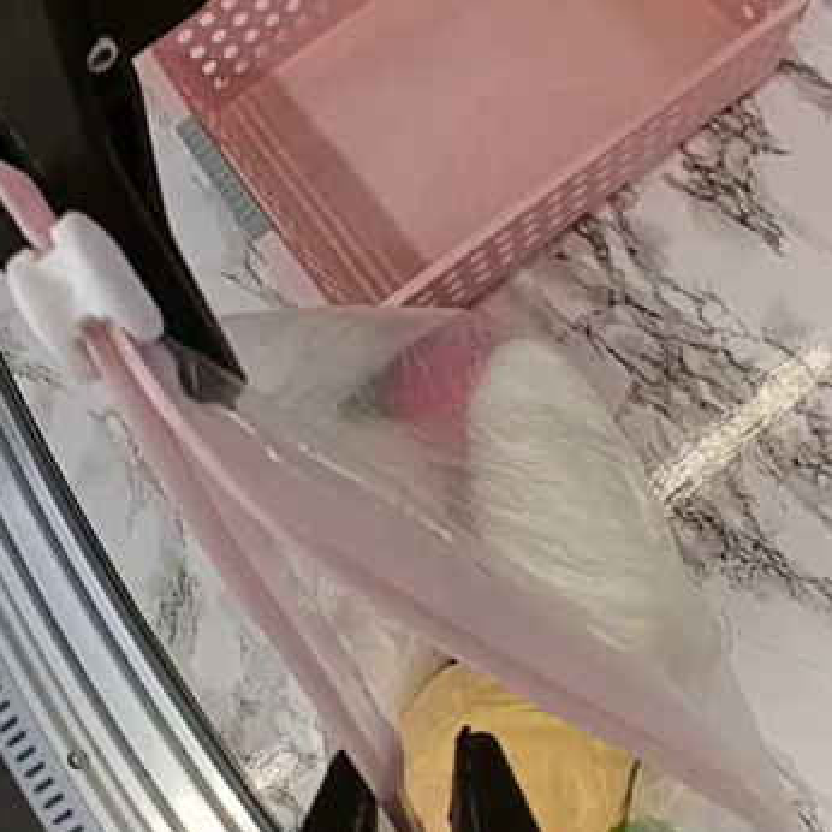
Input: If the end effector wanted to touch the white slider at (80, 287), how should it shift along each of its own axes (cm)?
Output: 3.4 to the left, 5.8 up, 1.7 forward
